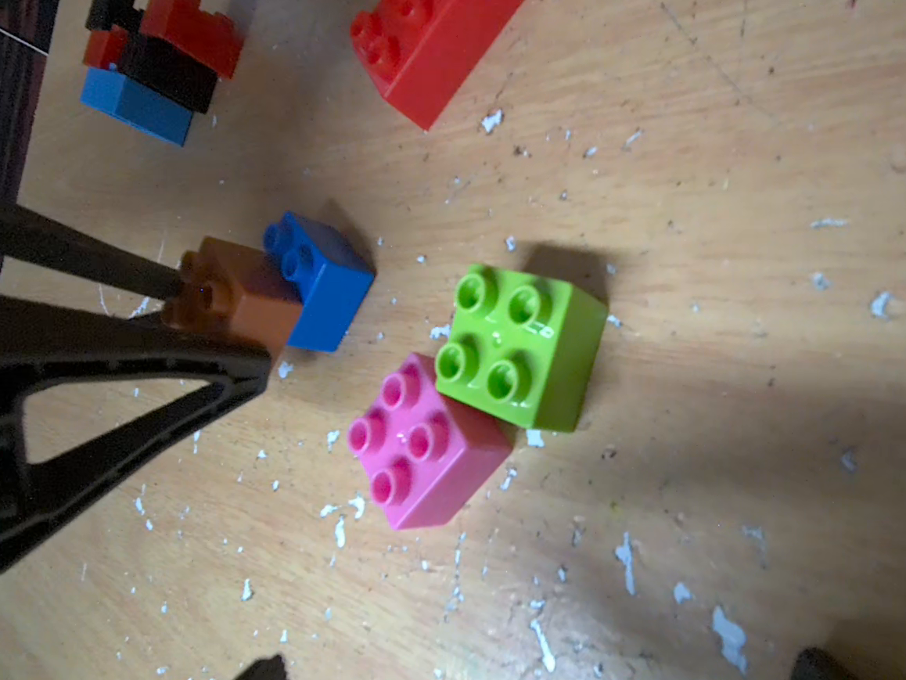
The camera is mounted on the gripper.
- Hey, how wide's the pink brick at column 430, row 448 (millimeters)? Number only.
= 35
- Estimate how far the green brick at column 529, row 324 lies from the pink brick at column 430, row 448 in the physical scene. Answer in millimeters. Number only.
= 36
